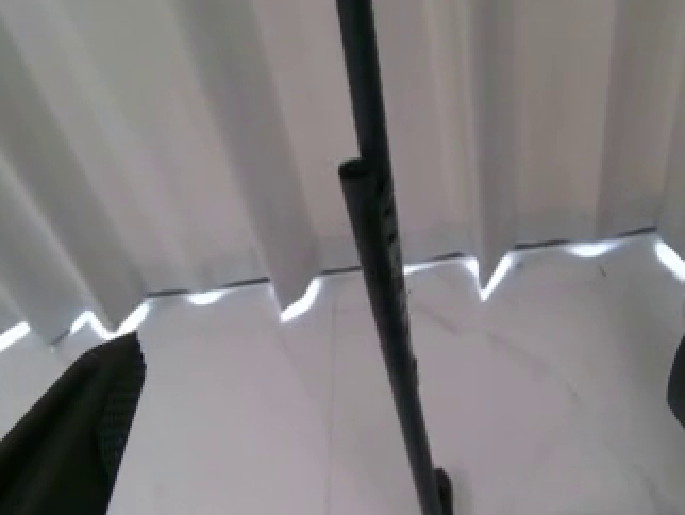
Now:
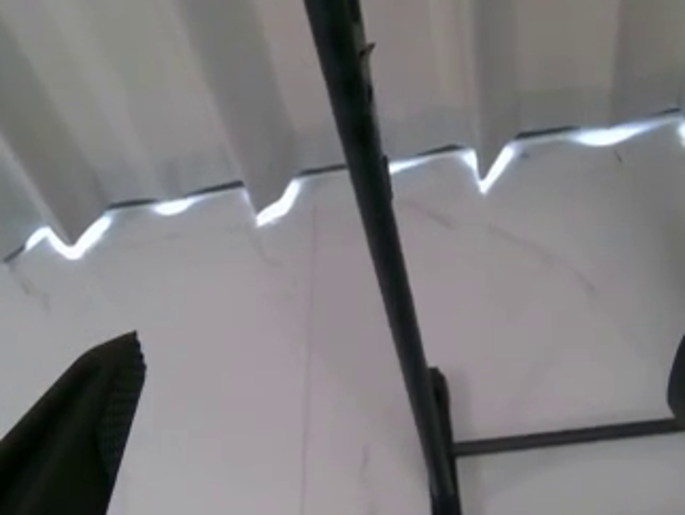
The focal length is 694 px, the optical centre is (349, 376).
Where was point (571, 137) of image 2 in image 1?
[562, 248]
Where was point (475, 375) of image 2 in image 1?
[476, 475]
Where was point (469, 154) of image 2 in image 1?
[471, 262]
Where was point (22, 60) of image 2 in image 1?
[80, 177]
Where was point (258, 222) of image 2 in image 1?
[282, 318]
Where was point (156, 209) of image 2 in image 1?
[190, 299]
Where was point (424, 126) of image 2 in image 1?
[432, 235]
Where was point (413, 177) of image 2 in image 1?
[422, 281]
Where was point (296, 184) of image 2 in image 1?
[318, 282]
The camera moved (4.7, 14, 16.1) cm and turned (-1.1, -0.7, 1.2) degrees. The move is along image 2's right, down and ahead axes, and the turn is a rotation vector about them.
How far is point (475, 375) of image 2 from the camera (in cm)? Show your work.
Match in image 1: (476, 475)
Lens distortion: small
Corrected for the turn = (476, 475) rotated by (1.1, 0.7, -1.2) degrees = (486, 459)
Disparity in y = 459 - 375 = 84 px
Pixels from centre = 459 - 376 = 83 px
Depth = (focal length × move down - pixels from centre × move ahead) / disparity = (694 × 14 - 83 × 16.1) / 84 = (9716 - 1336.3) / 84 = 8379.7 / 84 = 99.8 cm
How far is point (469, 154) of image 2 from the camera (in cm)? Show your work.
Match in image 1: (471, 262)
Lens distortion: small
Corrected for the turn = (471, 262) rotated by (1.1, 0.7, -1.2) degrees = (478, 245)
Disparity in y = 245 - 154 = 91 px
Pixels from centre = 245 - 376 = -131 px
Depth = (focal length × move down - pixels from centre × move ahead) / disparity = (694 × 14 - (-131) × 16.1) / 91 = (9716 - (-2109.1)) / 91 = 11825.1 / 91 = 129.9 cm
